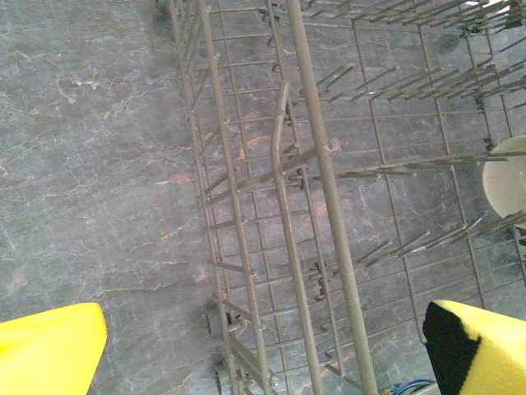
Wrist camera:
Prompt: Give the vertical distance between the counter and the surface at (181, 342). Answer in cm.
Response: 0.0 cm

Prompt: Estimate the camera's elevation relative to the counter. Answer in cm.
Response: 33.1 cm

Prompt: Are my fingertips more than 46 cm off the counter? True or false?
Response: false

